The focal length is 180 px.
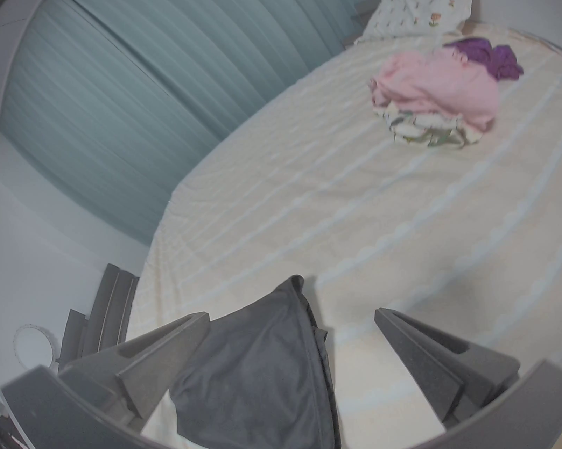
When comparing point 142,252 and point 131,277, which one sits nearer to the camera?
point 131,277

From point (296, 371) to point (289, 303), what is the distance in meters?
0.086

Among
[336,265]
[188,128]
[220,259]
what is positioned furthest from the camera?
[188,128]

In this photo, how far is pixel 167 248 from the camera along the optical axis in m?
0.685

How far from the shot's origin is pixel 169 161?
4.721 feet

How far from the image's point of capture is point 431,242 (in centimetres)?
16.9

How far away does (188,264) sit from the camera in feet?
1.603

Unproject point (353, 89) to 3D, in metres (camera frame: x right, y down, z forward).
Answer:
(0.220, -0.413, 0.451)

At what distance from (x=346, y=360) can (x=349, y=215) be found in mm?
190

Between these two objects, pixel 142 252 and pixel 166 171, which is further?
pixel 142 252

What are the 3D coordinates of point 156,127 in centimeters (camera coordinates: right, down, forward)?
(-102.3, -79.4, 120.2)

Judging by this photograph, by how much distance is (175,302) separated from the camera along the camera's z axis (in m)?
0.430

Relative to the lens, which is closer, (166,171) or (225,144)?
(225,144)

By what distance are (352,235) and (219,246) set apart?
317 millimetres

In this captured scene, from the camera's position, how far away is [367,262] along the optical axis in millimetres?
208

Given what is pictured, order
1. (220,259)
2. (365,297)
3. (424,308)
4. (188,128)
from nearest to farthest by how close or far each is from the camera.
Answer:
(424,308) < (365,297) < (220,259) < (188,128)

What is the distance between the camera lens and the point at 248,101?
3.987ft

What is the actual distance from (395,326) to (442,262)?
14.7 cm

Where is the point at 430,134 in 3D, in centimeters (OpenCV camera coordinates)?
(23.0, -14.1, 21.0)

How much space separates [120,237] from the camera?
1.775 metres

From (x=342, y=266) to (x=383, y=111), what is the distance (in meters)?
0.334

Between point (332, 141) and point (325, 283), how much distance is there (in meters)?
0.307

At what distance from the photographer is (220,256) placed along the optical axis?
0.405m
